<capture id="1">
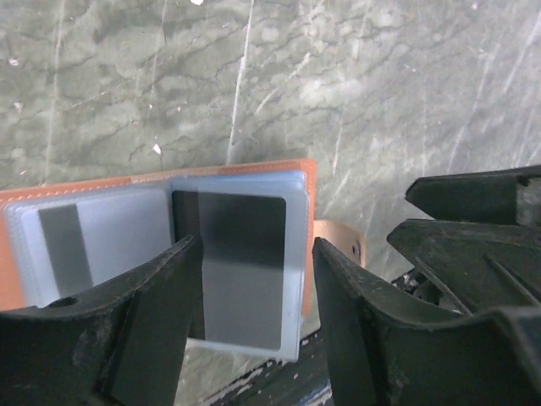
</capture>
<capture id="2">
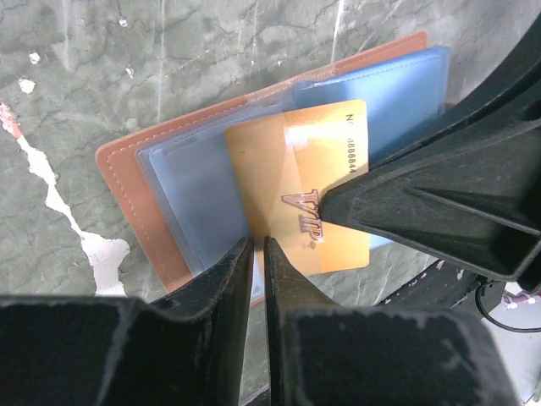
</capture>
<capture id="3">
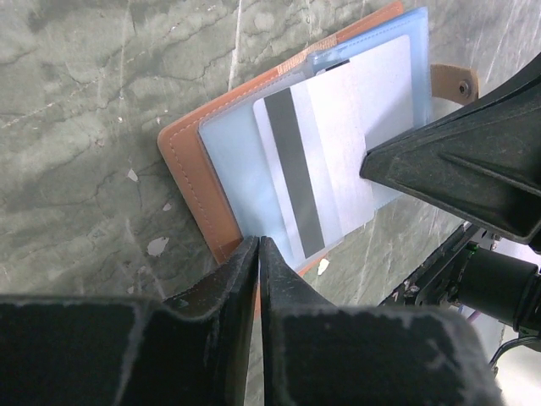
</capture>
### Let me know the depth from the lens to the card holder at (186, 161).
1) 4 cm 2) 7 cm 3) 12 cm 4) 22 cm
3

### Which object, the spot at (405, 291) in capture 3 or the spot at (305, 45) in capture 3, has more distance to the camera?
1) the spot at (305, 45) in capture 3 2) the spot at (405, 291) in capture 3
2

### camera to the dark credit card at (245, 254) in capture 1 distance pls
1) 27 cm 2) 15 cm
2

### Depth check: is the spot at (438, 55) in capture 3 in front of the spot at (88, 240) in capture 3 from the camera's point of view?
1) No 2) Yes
1

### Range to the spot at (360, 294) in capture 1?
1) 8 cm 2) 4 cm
1

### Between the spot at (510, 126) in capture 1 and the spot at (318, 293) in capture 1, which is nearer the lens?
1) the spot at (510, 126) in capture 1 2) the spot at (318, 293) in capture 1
2

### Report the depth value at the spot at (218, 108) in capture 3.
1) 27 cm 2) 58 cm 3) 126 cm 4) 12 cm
4

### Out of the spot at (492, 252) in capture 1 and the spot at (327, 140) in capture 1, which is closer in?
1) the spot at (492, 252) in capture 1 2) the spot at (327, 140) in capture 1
1

